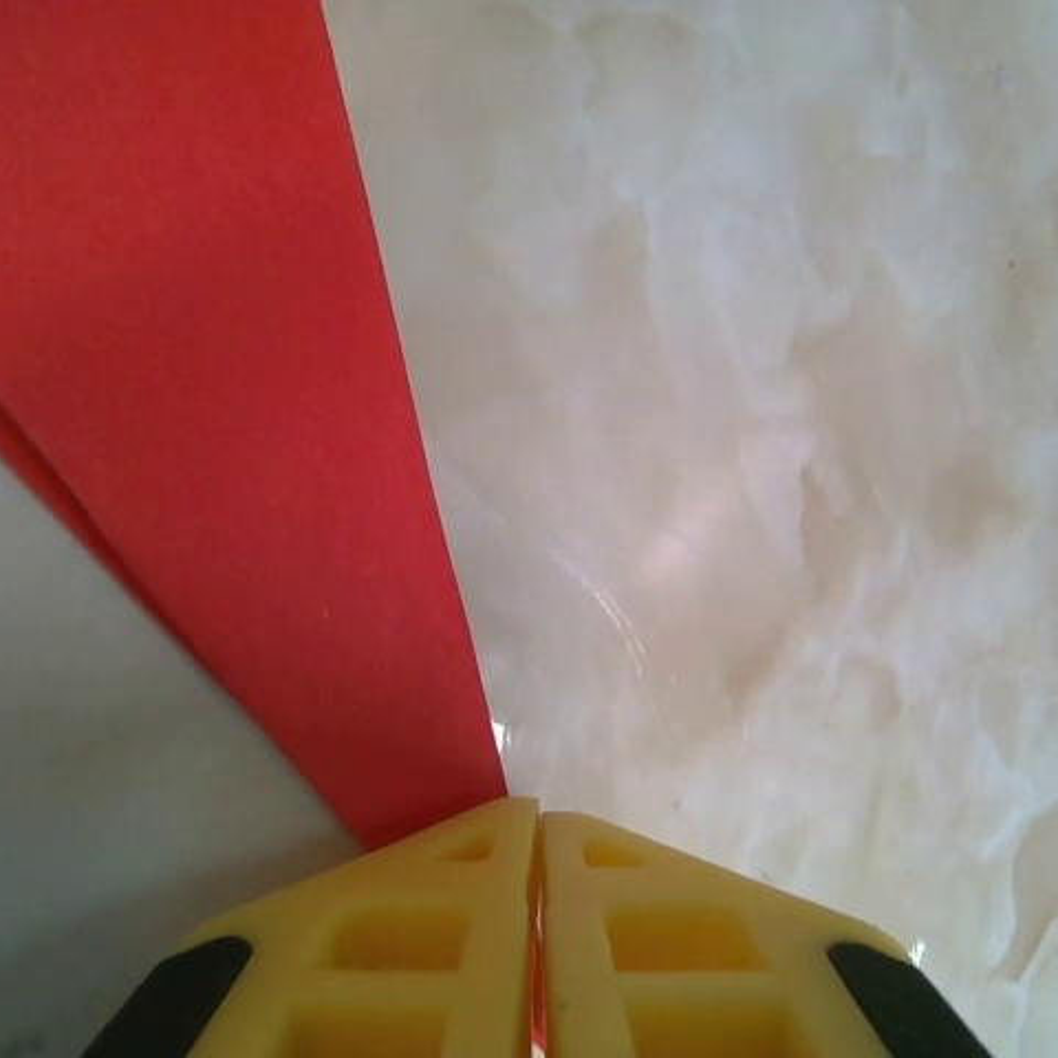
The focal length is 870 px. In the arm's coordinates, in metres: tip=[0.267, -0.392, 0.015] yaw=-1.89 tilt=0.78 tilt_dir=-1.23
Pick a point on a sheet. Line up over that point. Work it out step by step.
Sheet: at (173, 331)
Where the gripper would land: (524, 845)
Error right in the picture ≈ -0.038 m
Error up in the picture ≈ 0.052 m
Picture right, in the arm's axes = (cos(yaw), sin(yaw)) = (cos(-1.89), sin(-1.89)) = (-0.314, -0.949)
Picture up, in the arm's axes = (-sin(yaw), cos(yaw)) = (0.949, -0.314)
Move = error right × picture right + error up × picture up = -0.038 × (-0.314, -0.949) + 0.052 × (0.949, -0.314) = (0.061, 0.020) m
New position = tip + move = (0.267, -0.392) + (0.061, 0.020) = (0.328, -0.372) m
Distance to move = √(0.061² + 0.020²) = 0.064 m
Already lined up (within 0.02 m)? 0.064 ≥ 0.02, so no
